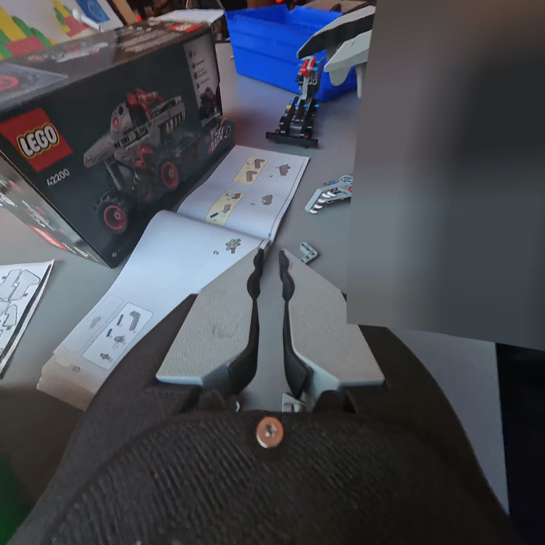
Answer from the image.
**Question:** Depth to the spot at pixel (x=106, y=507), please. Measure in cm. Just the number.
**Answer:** 4.0

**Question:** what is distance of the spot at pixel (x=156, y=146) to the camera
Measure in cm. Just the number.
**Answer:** 24.1

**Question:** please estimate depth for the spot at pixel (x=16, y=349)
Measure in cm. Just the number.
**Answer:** 19.4

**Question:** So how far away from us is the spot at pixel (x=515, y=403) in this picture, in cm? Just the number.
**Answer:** 21.6

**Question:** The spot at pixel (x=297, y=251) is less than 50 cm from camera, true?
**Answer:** yes

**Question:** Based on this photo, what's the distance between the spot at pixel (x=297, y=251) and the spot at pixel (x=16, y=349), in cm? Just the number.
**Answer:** 27.0

